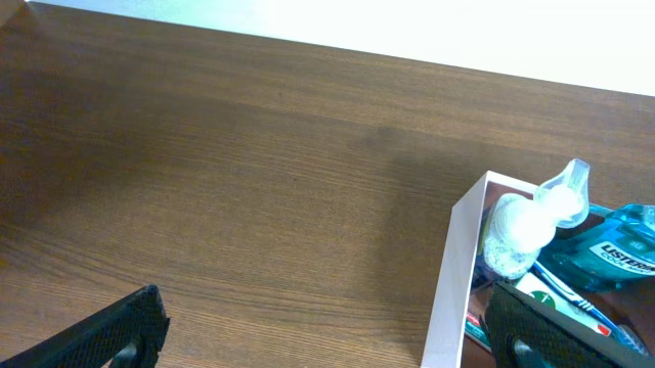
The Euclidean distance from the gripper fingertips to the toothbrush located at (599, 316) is 37 centimeters.
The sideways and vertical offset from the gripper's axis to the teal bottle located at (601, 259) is 27 centimeters right and 13 centimeters down.
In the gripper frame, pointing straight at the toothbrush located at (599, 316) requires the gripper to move down.
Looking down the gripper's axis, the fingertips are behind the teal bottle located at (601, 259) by 19 centimeters.
